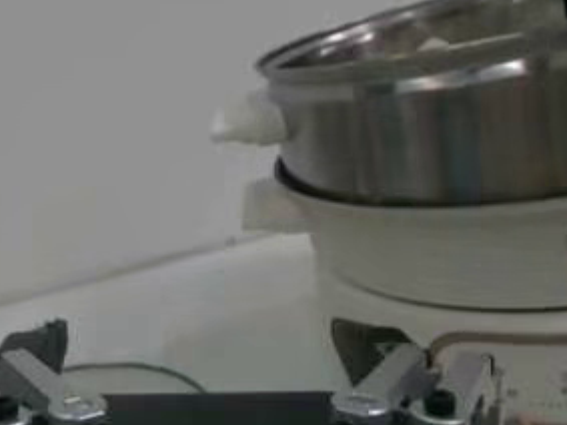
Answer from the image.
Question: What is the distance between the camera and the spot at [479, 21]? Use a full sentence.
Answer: The distance between the camera and the spot at [479, 21] comes out to 0.521 metres.

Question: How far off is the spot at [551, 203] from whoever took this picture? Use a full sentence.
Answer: Along the camera's viewing axis, the spot at [551, 203] is 0.305 metres out.

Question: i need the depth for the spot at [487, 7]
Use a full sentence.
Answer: The distance between the lens and the spot at [487, 7] is 0.520 metres.

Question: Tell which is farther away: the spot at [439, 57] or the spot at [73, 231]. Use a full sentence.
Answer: Depth comparison of the spot at [439, 57] and the spot at [73, 231]: the farther is the spot at [73, 231].

